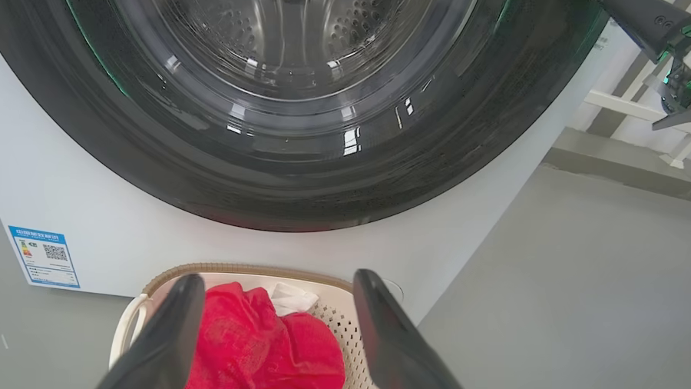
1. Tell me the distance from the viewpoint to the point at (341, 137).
15.1 in
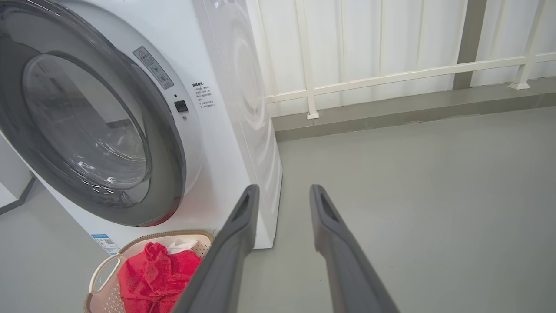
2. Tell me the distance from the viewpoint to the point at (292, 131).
50.4 in
